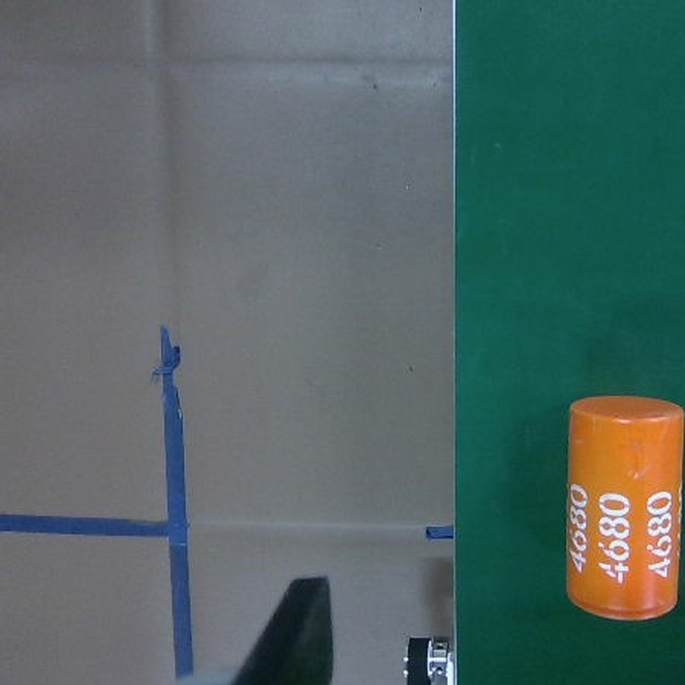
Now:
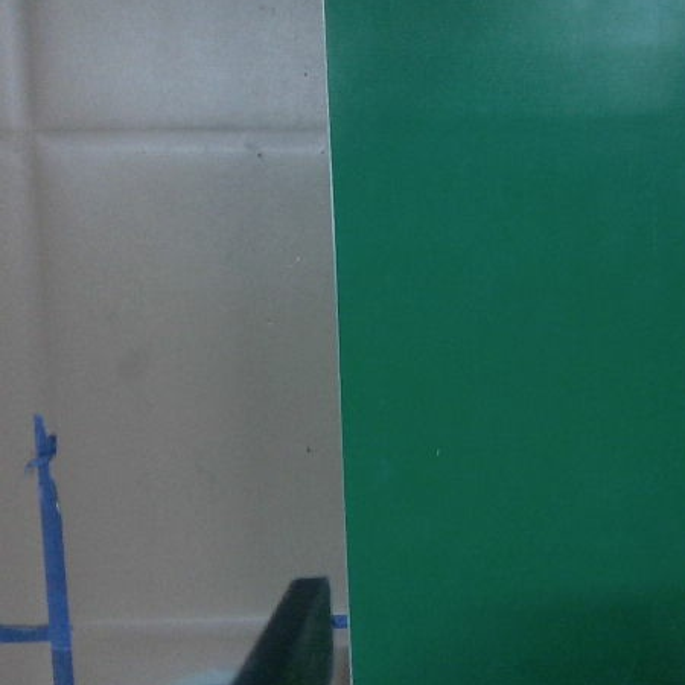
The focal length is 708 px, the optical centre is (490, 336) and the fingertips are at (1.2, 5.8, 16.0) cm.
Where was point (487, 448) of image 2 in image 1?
[592, 363]
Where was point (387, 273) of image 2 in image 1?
[504, 191]
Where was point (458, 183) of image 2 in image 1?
[577, 106]
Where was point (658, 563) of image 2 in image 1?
out of view
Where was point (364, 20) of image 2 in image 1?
out of view
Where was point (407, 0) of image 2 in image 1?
out of view
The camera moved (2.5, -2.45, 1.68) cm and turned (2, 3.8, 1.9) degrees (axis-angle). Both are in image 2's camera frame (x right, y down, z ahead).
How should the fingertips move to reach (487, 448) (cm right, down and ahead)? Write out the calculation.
In image 1: (592, 363)
Lens distortion: small
Corrected for the turn = (592, 363) rotated by (-2, -3.8, -1.9) degrees = (546, 385)
Disparity in y = 385 - 448 = -63 px
Pixels from centre = 385 - 336 = 49 px
Depth = (focal length × move down - pixels from centre × move ahead) / disparity = (708 × (-2.45) - 49 × 1.68) / (-63) = (-1734.6 - 82.32) / (-63) = -1816.92 / (-63) = 28.8 cm
Right of the camera = (x - centre x) × depth / focal length = (487 - 490) × 28.8 / 708 = -0.1 cm
Down from the camera = (y - centre y) × depth / focal length = (448 - 336) × 28.8 / 708 = 4.6 cm
From the fingertips = (right, down, depth) - fingertips = (-0.1, 4.6, 28.8) - (1.2, 5.8, 16.0) = (-1.3, -1.2, 12.8) cm
Between the fingers? no
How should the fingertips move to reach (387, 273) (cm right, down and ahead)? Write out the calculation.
In image 1: (504, 191)
Lens distortion: small
Corrected for the turn = (504, 191) rotated by (-2, -3.8, -1.9) degrees = (453, 217)
Disparity in x = 453 - 387 = 66 px
Pixels from centre = 453 - 490 = -37 px
Depth = (focal length × move right - pixels from centre × move ahead) / disparity = (708 × 2.5 - (-37) × 1.68) / 66 = (1770 - (-62.16)) / 66 = 1832.16 / 66 = 27.8 cm
Right of the camera = (x - centre x) × depth / focal length = (387 - 490) × 27.8 / 708 = -4.0 cm
Down from the camera = (y - centre y) × depth / focal length = (273 - 336) × 27.8 / 708 = -2.5 cm
From the fingertips = (right, down, depth) - fingertips = (-4.0, -2.5, 27.8) - (1.2, 5.8, 16.0) = (-5.2, -8.3, 11.8) cm
Between the fingers? no
